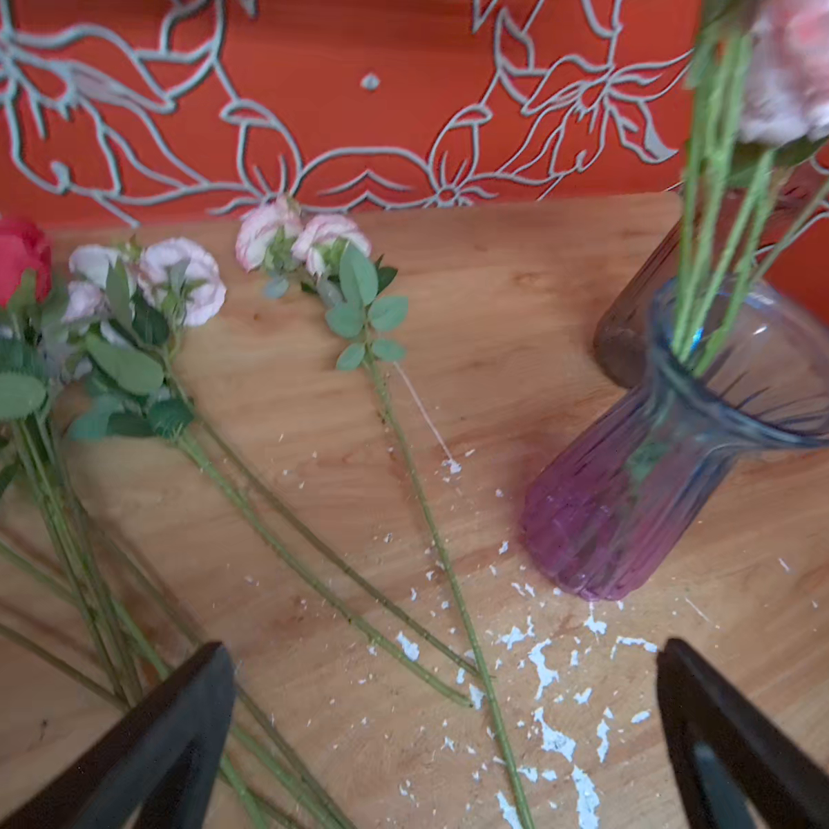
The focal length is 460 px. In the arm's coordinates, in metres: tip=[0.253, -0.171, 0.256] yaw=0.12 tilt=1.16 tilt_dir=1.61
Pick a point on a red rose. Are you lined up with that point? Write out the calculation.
Red rose: at (4, 249)
Spot straight below the gripper: (369, 755)
Offset right in the image ~ -0.260 m
Offset up in the image ~ 0.236 m
Image right, in the arm's axes = (cos(yaw), sin(yaw)) = (cos(0.12), sin(0.12)) = (0.993, 0.120)
Image up, in the arm's axes = (-sin(yaw), cos(yaw)) = (-0.120, 0.993)
Move = offset right * image right + offset up * image up = -0.260 * (0.993, 0.120) + 0.236 * (-0.120, 0.993) = (-0.287, 0.203) m
Goal = tip + move = (0.253, -0.171) + (-0.287, 0.203) = (-0.034, 0.032) m
Distance to move = sqrt((-0.287)**2 + 0.203**2) = 0.352 m
Lined up (within 0.02 m)? 0.352 >= 0.02, so no
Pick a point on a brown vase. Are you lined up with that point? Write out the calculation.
Brown vase: at (621, 329)
Spot straight below the gripper: (369, 755)
Offset right in the image ~ 0.225 m
Offset up in the image ~ 0.334 m
Image right, in the arm's axes = (cos(yaw), sin(yaw)) = (cos(0.12), sin(0.12)) = (0.993, 0.120)
Image up, in the arm's axes = (-sin(yaw), cos(yaw)) = (-0.120, 0.993)
Move = offset right * image right + offset up * image up = 0.225 * (0.993, 0.120) + 0.334 * (-0.120, 0.993) = (0.183, 0.359) m
Goal = tip + move = (0.253, -0.171) + (0.183, 0.359) = (0.436, 0.188) m
Distance to move = sqrt(0.183**2 + 0.359**2) = 0.403 m
Lined up (within 0.02 m)? 0.403 >= 0.02, so no
